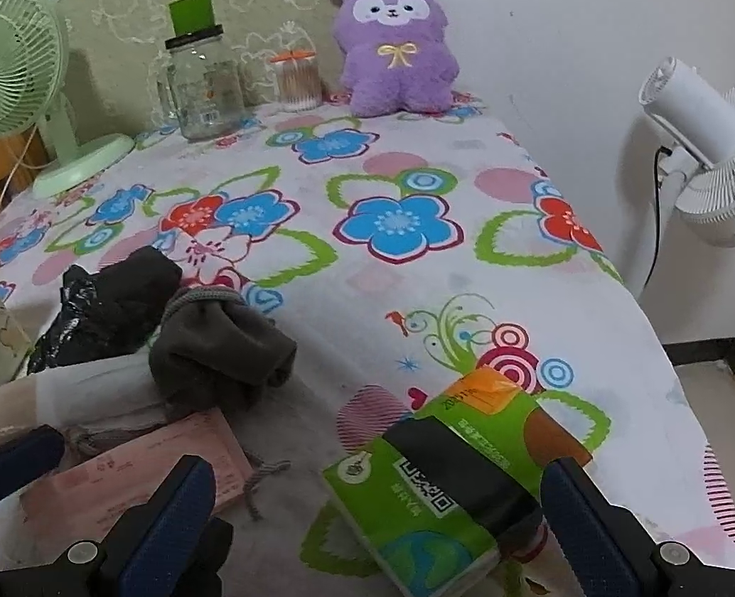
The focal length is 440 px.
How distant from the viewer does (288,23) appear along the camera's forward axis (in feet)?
1.739

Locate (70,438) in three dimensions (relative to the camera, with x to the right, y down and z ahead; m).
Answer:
(-0.121, 0.053, 0.141)

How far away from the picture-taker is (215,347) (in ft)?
0.510

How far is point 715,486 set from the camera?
12.0cm

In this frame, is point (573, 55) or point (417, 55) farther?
point (573, 55)

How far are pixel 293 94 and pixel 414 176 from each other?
0.290m

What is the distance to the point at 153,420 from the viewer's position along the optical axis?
15.8 centimetres

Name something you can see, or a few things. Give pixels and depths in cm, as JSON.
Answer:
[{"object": "green tissue pack", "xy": [452, 502], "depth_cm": 11.3}]

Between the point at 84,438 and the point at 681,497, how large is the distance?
23.5 centimetres

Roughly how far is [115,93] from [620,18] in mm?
795

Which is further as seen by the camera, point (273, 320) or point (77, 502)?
point (273, 320)

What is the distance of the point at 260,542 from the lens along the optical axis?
0.430 ft

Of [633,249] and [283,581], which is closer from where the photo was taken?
[283,581]

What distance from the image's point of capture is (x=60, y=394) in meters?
0.144

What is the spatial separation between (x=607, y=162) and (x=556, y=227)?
521 millimetres

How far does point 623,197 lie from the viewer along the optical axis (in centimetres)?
69.2

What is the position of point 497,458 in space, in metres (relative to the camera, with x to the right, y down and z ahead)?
(0.039, 0.048, 0.122)

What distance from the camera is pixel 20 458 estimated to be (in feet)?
0.367
